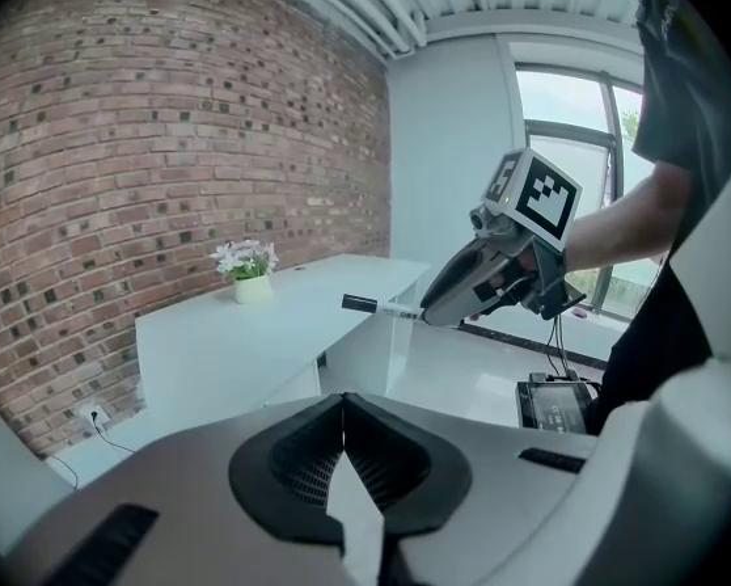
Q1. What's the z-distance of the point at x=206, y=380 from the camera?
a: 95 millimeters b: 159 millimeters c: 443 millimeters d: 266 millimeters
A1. d

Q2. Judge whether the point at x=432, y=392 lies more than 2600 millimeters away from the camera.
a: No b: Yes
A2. a

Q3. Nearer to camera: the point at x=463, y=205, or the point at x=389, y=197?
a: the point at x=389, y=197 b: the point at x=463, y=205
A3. b

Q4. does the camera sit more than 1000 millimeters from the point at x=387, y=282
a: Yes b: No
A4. b

